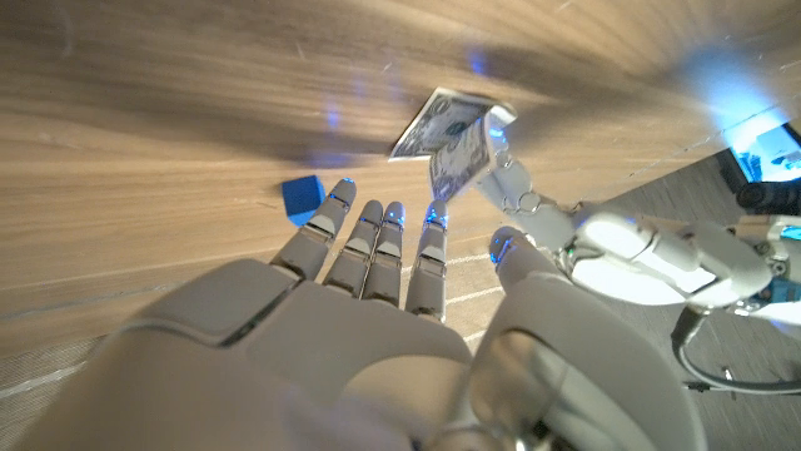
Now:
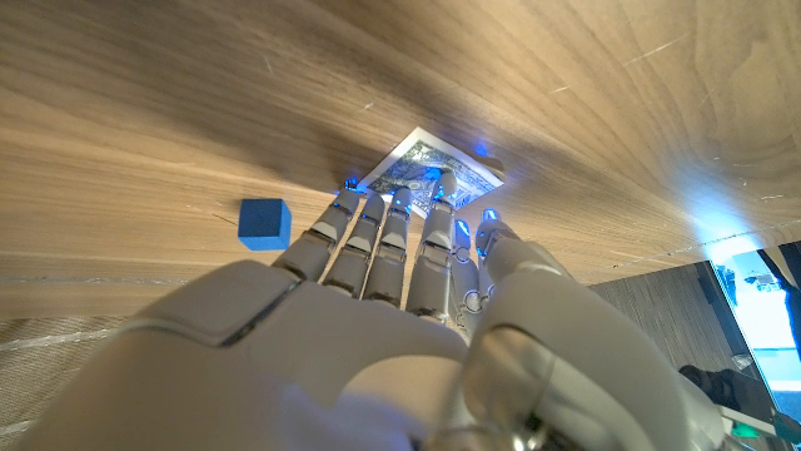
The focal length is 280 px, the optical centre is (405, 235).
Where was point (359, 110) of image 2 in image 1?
[380, 73]
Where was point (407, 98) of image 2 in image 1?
[421, 50]
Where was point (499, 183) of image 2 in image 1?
[513, 118]
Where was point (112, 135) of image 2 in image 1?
[171, 148]
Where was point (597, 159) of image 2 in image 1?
[605, 67]
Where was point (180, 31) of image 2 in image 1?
[224, 38]
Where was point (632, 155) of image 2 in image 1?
[640, 55]
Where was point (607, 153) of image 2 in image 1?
[615, 59]
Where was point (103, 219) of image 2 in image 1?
[166, 228]
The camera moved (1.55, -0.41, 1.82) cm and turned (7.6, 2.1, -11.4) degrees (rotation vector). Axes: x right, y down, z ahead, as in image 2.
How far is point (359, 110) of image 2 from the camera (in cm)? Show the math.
Match in image 1: (380, 73)
Lens distortion: small, but non-square pixels can throw off triangulation
Depth ~ 12.4 cm
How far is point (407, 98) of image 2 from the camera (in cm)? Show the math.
Match in image 1: (421, 50)
Lens distortion: small, but non-square pixels can throw off triangulation
Depth ~ 12.0 cm
